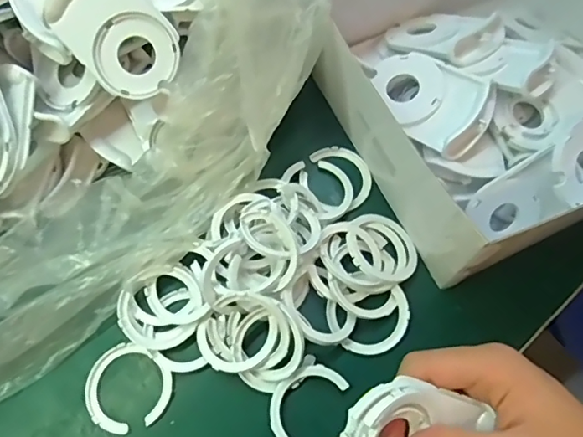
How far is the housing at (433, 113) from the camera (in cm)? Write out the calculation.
Edges: (371, 78), (487, 127)
Actual size: about 8.2 cm
Apparent size = sqrt((487 - 371)^2 + (127 - 78)^2) = 126 px
Focal length: about 520 px
Depth = focal length * actual size / apparent size = 520 * 8.2 / 126 = 33.8 cm
